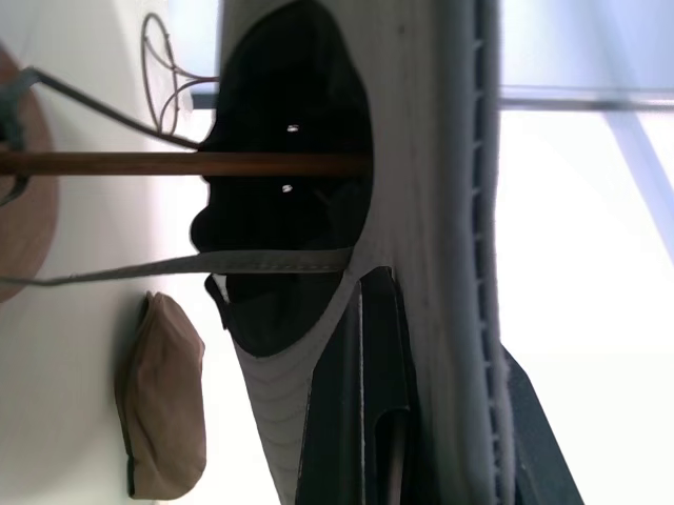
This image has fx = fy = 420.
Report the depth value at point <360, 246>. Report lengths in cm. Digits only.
10.6

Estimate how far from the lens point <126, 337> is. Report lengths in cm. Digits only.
39.9

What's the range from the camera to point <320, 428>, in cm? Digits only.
6.1

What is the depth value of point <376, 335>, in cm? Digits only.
7.0

